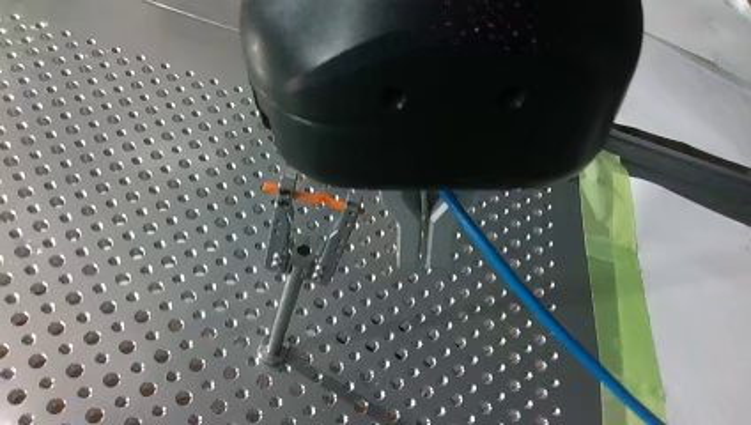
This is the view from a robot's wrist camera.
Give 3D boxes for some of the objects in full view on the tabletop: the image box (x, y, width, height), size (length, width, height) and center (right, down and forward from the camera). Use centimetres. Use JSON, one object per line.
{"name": "metal clamp stand", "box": [260, 175, 100, 188], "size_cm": [3.1, 1.2, 15.9], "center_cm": [-4.2, 4.2, 26.7]}

